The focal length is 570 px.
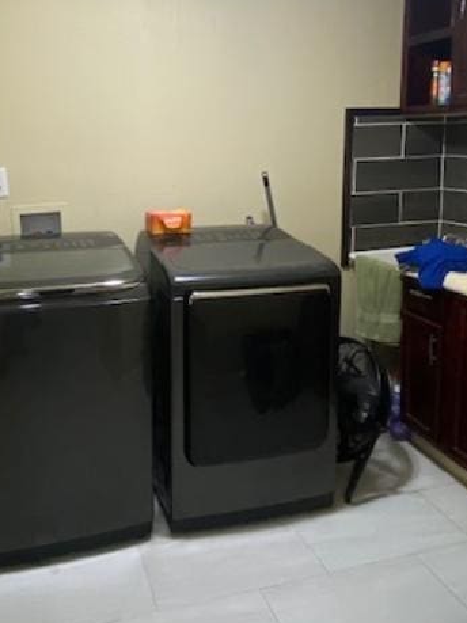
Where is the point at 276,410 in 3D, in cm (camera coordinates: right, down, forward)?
(13, 32, 204)

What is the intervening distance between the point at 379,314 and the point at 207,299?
41.6 inches

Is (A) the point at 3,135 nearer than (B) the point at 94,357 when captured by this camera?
No

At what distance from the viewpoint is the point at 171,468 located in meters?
2.02

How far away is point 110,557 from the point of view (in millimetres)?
2000

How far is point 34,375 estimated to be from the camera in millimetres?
1706

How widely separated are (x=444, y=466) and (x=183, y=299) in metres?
1.42

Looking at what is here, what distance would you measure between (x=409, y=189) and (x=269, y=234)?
2.98 feet

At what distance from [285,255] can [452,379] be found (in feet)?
2.82

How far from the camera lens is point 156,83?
228 cm

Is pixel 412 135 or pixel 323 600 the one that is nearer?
pixel 323 600

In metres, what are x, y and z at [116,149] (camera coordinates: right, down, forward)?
(-0.50, -0.69, 2.30)

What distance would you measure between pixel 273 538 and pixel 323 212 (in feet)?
4.65

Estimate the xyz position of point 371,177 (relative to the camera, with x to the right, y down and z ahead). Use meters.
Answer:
(0.66, -0.66, 2.77)

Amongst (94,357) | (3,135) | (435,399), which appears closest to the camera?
(94,357)

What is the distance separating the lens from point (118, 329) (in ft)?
5.81

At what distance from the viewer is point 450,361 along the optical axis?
2.37 m

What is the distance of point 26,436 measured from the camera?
1.75 metres

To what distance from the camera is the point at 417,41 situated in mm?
2569

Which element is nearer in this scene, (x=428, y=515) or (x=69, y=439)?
(x=69, y=439)

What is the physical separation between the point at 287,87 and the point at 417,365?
52.4 inches

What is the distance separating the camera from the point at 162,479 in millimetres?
2203

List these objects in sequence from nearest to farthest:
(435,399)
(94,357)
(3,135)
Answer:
(94,357), (3,135), (435,399)
